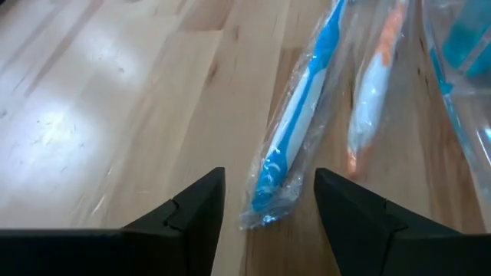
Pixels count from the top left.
Suppose the picture is rotated 360 degrees. Which side of the gripper would the orange-marked toothbrush at (370, 108) then be on, right or left?
Right
If you removed whichever of the wrapped blue toothbrush at (288, 138) or the orange-marked toothbrush at (370, 108) is further left in the image, which would remain?
The orange-marked toothbrush
